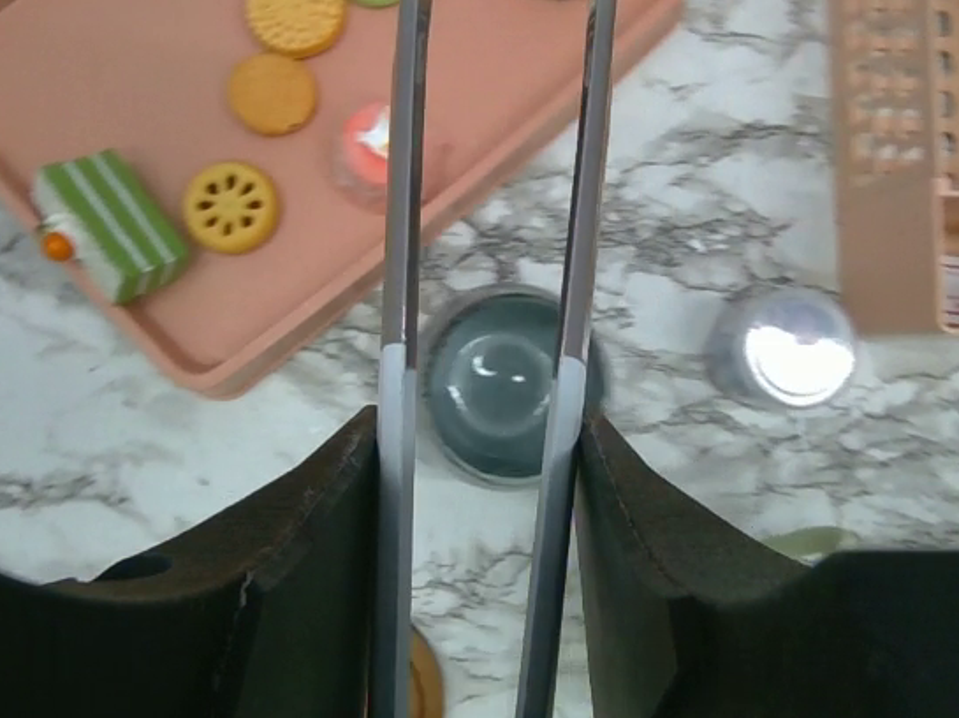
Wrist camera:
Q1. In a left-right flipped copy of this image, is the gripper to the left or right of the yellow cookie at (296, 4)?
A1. Left.

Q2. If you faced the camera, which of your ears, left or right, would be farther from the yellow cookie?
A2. Left.

